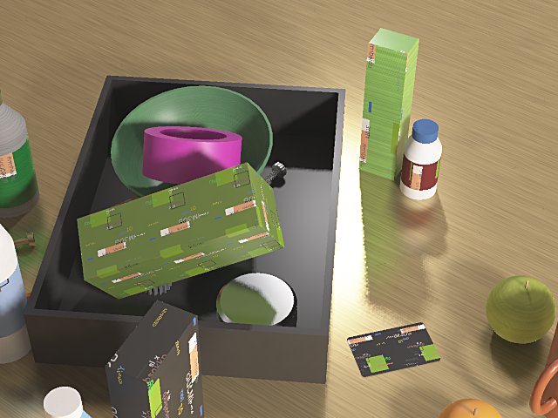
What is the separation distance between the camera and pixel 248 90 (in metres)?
1.324

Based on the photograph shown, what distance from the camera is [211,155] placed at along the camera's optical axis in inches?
45.43

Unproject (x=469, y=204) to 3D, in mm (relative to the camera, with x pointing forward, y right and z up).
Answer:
(1278, 229, 6)

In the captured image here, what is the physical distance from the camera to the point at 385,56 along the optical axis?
1.194 meters

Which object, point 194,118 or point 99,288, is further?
point 194,118

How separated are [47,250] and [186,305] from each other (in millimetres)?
159

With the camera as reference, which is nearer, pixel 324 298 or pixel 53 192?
pixel 324 298

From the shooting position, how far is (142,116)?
1263mm

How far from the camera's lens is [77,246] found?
1.209 meters

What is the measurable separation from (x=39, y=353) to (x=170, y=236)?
18.1 cm

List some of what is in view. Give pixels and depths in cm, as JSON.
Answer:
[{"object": "bottle", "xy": [421, 160], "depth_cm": 124.1}, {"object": "box", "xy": [180, 232], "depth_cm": 107.3}]

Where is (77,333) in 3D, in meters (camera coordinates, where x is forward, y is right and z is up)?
(1.060, -0.201, -0.124)

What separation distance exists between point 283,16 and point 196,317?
0.752 m

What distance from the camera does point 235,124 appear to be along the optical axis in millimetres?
1272

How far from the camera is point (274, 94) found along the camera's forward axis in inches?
52.17

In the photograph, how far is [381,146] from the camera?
4.204 ft

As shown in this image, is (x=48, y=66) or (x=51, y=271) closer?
(x=51, y=271)

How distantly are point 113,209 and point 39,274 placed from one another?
101mm
